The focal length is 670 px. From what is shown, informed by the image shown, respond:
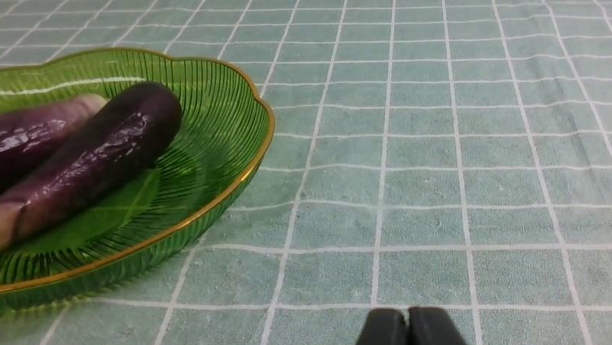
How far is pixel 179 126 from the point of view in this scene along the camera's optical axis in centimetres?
44.7

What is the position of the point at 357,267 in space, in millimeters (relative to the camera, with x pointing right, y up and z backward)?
(26, -48, -340)

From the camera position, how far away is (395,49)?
0.558 metres

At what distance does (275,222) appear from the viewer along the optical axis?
377mm

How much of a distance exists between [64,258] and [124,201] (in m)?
0.053

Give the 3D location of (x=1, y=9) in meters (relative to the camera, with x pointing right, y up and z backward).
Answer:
(-0.296, 0.159, -0.704)

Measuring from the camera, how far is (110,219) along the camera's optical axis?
0.398m

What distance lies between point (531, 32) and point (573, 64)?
0.235 ft

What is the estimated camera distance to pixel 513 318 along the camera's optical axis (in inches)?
11.79

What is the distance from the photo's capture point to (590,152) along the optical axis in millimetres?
405

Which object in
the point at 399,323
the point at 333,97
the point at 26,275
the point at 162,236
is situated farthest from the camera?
the point at 333,97

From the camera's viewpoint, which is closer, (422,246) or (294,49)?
(422,246)

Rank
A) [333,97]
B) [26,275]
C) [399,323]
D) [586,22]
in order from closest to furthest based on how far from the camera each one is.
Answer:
[399,323]
[26,275]
[333,97]
[586,22]

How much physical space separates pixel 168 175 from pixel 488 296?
21.6 centimetres

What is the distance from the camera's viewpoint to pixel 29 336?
321mm

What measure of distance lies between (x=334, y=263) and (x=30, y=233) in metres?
0.162

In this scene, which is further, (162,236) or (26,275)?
(26,275)

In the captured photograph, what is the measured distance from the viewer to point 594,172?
1.267ft

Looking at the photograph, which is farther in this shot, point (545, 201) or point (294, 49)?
point (294, 49)

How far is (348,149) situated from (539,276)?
0.159m

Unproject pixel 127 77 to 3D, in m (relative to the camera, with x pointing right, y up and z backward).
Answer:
(-0.122, 0.065, -0.483)

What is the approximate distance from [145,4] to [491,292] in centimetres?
49.9

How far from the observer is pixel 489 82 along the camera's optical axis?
496 mm
